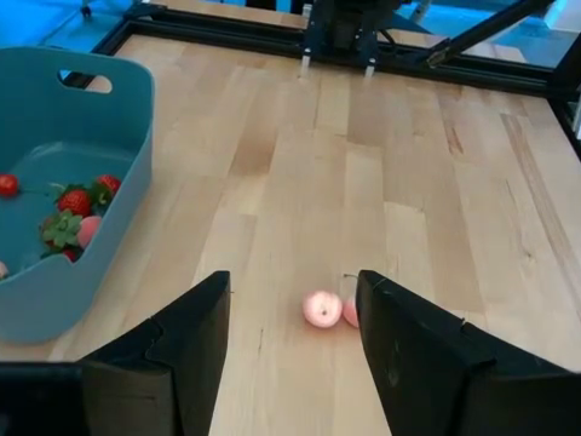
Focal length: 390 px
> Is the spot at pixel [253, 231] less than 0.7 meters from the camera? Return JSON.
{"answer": true}
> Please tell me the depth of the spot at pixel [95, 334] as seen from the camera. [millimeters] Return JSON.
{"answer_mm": 321}
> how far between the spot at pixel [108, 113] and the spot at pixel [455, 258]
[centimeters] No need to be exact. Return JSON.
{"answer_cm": 41}
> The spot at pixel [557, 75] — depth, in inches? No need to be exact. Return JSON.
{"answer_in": 26}
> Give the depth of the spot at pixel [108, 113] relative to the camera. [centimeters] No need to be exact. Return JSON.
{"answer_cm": 42}
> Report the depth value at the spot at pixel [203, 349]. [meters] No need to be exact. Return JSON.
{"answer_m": 0.08}
